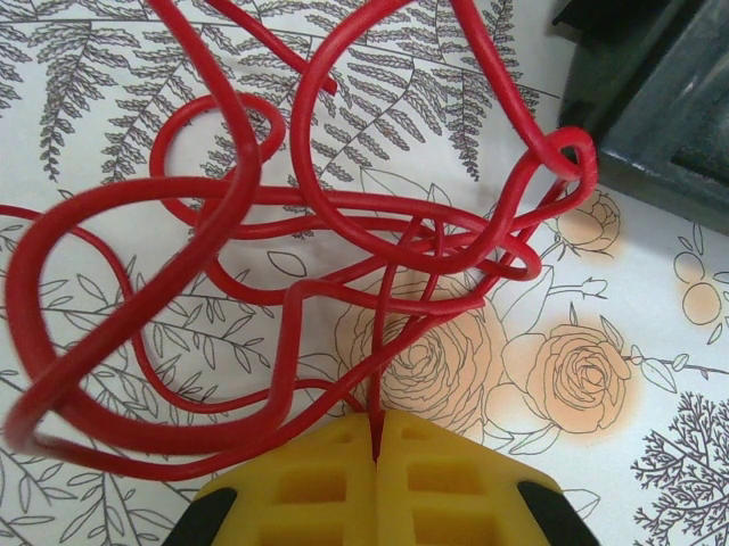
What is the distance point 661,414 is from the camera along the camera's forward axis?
0.111 meters

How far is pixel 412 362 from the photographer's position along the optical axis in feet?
0.325

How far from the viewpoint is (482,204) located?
4.26 inches

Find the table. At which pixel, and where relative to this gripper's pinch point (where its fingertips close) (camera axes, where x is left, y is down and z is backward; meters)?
[104, 114], offset (0.058, -0.068, 0.001)

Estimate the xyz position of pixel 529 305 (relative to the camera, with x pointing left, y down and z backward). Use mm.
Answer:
(-39, 8, -107)

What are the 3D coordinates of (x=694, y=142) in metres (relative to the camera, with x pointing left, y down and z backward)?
(-0.059, -0.024, -0.080)

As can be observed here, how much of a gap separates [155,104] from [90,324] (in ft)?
0.159

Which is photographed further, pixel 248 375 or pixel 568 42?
pixel 568 42

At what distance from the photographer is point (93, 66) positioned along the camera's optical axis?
0.094m

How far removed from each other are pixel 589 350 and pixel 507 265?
0.101ft

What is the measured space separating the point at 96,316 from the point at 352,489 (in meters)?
0.061

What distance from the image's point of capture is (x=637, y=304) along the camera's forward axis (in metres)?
0.114

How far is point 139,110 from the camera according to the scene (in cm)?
9.4

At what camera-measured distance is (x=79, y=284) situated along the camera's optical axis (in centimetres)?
8.7

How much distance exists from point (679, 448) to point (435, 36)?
0.121 meters

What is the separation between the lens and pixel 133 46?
0.315 feet

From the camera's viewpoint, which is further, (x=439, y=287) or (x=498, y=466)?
(x=439, y=287)

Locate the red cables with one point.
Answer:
(342, 228)
